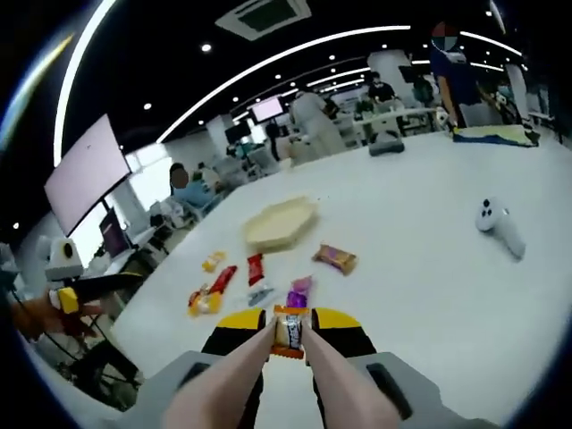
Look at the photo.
Looking at the container at column 281, row 223 and pixel column 280, row 155, the camera sits closer to the container at column 281, row 223.
The depth of pixel column 216, row 171 is 9 feet.
From the viewpoint of this photo, pixel column 258, row 168 is 8 feet away.
The vector from the container at column 281, row 223 to pixel column 216, row 171 has a length of 8 feet.
The distance between the lens and pixel column 234, row 187 is 7 feet.
